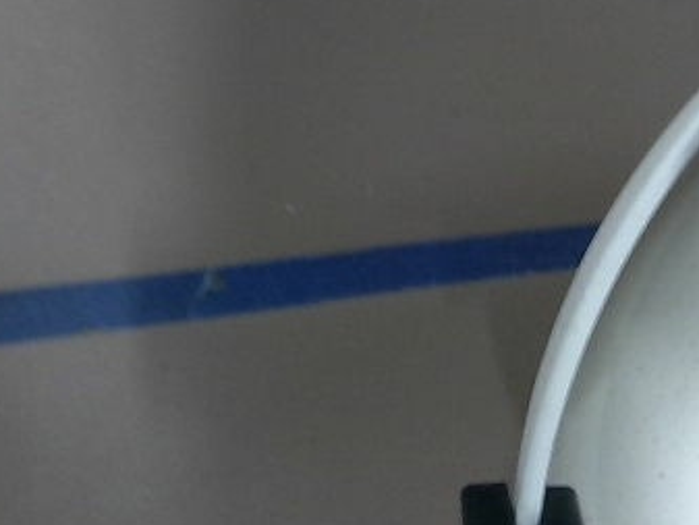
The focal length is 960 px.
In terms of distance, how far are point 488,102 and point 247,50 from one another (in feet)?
0.167

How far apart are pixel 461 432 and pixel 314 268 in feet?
0.174

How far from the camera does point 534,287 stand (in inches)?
8.34

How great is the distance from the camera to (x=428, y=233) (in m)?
0.201

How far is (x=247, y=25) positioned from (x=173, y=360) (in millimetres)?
66

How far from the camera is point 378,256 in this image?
199 mm

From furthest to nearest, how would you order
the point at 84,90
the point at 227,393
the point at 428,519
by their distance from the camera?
the point at 428,519 > the point at 227,393 > the point at 84,90

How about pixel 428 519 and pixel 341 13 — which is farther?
pixel 428 519

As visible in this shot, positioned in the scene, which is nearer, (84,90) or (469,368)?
(84,90)

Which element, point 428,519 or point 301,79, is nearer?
point 301,79

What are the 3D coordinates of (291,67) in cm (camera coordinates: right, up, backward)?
(-1.1, 3.7, -18.4)

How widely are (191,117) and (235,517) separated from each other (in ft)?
0.275

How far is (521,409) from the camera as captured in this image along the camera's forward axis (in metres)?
0.220

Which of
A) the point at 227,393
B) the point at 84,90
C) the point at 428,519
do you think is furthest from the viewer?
the point at 428,519

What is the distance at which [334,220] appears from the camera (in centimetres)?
19.5

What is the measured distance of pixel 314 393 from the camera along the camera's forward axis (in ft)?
0.668

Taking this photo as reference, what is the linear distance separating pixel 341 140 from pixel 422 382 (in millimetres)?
57

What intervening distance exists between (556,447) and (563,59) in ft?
0.267

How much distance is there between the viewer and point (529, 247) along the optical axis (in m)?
0.209

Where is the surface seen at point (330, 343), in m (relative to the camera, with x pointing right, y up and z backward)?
(-0.004, -0.017, -0.201)

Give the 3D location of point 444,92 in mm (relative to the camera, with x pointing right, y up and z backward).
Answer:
(19, 35, -194)

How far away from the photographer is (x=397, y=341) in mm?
206

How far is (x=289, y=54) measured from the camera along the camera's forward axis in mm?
183
